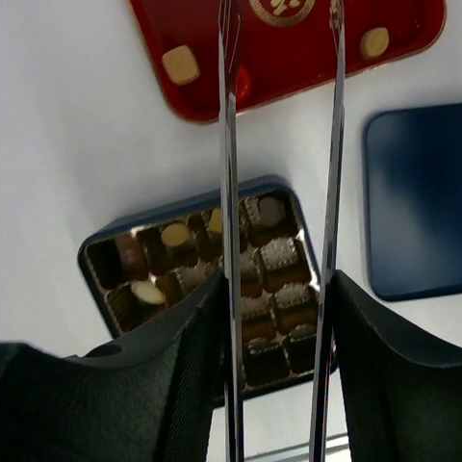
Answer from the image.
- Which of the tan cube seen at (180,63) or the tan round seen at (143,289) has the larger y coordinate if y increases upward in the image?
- The tan cube
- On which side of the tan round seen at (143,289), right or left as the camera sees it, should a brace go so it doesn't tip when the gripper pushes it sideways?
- Left
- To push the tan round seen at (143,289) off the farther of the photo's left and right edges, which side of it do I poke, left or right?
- Left
